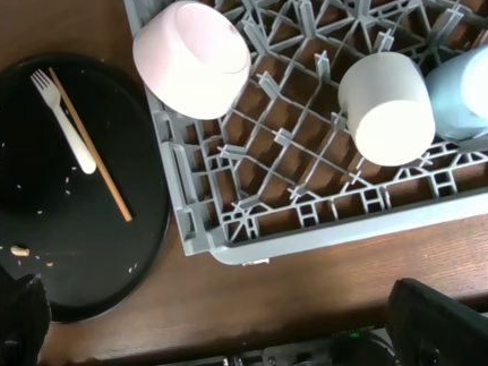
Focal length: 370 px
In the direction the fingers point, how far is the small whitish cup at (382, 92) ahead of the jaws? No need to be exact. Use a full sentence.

For the fingertips to be even with the small whitish cup at (382, 92), the arm must advance 0.21 metres.

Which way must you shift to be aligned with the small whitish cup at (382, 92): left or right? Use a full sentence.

With respect to the fingers, the small whitish cup at (382, 92) is located on the right.

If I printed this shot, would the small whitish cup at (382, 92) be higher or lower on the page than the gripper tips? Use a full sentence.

The small whitish cup at (382, 92) is higher in the shot.

